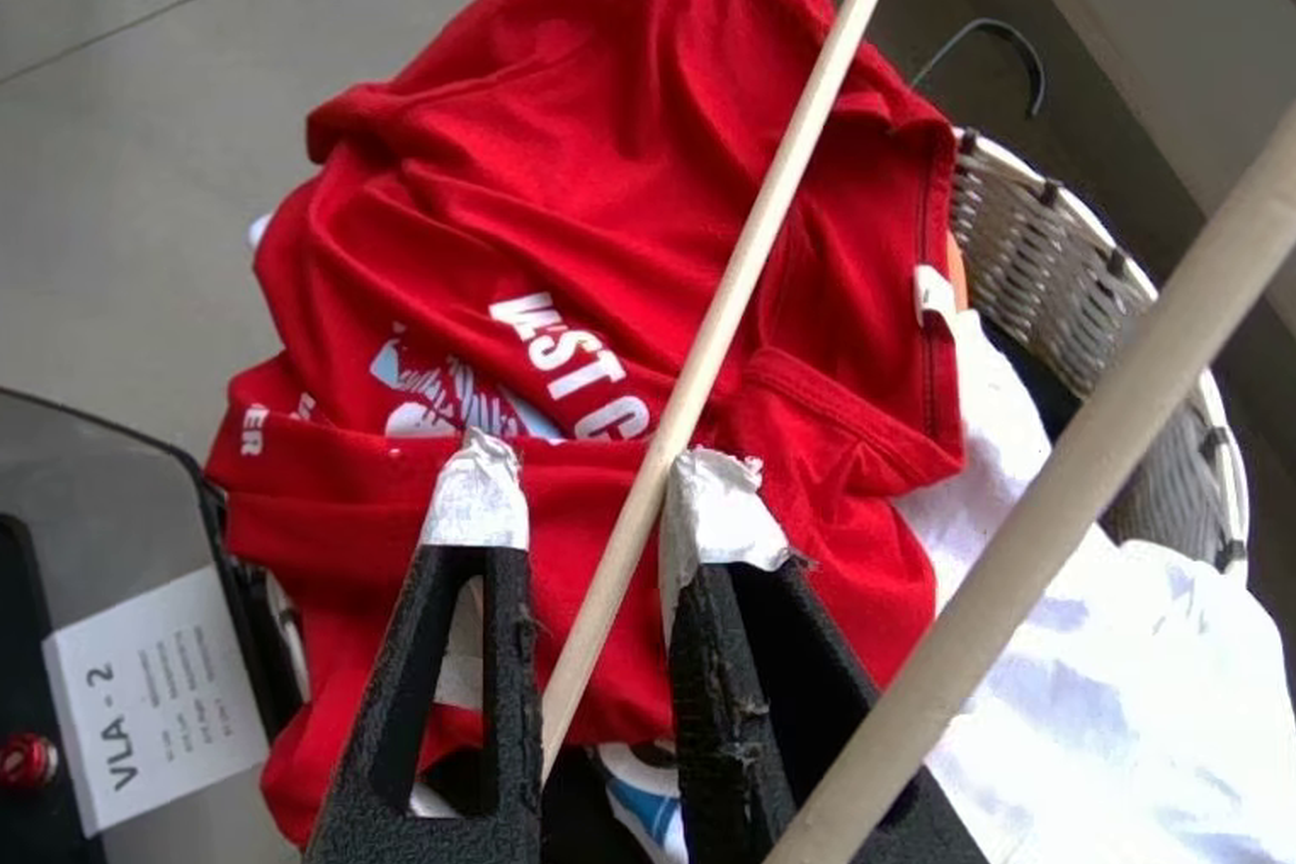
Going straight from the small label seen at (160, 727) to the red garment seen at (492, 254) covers 28 centimeters.
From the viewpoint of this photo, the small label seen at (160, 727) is 52 centimeters away.
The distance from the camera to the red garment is 42 centimeters.
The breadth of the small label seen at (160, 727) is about 10 centimeters.
